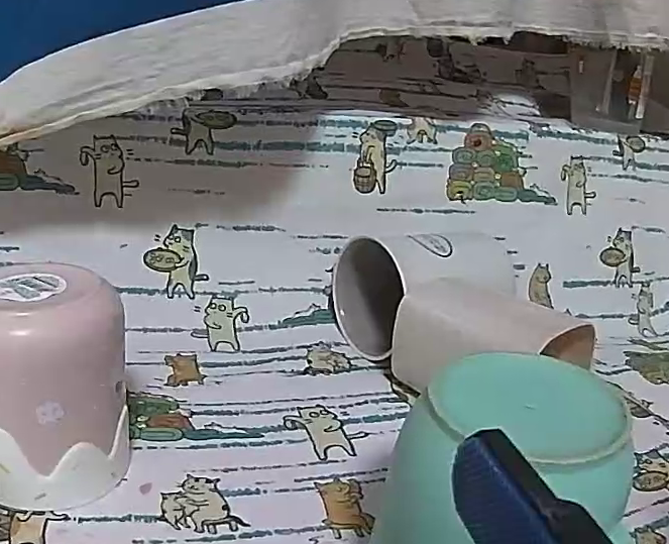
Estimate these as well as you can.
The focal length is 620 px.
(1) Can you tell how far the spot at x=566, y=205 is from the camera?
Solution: 51.8 cm or so.
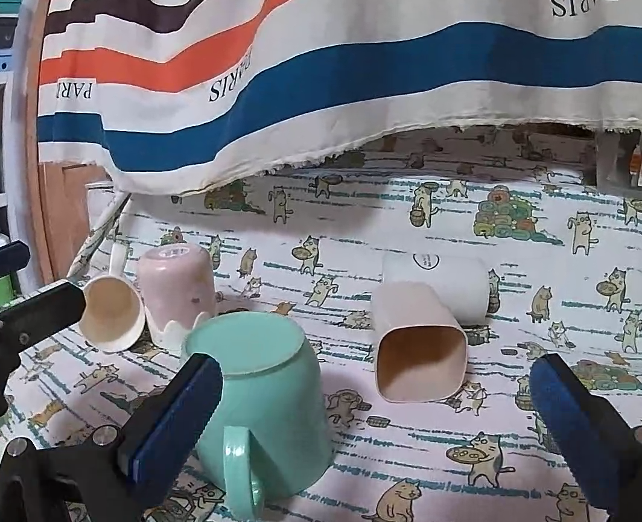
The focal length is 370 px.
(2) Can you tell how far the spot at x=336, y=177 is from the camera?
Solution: 46.9 cm or so.
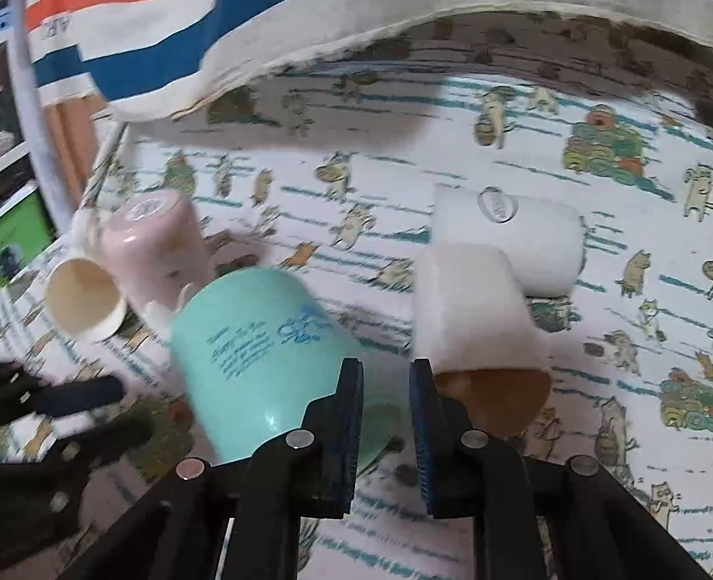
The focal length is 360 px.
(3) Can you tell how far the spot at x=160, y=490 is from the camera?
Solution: 6.1 cm or so.
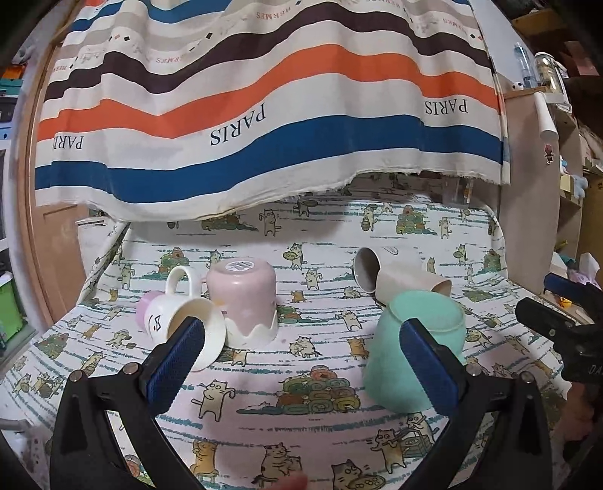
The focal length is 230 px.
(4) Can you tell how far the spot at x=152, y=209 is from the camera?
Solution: 33.5 cm or so.
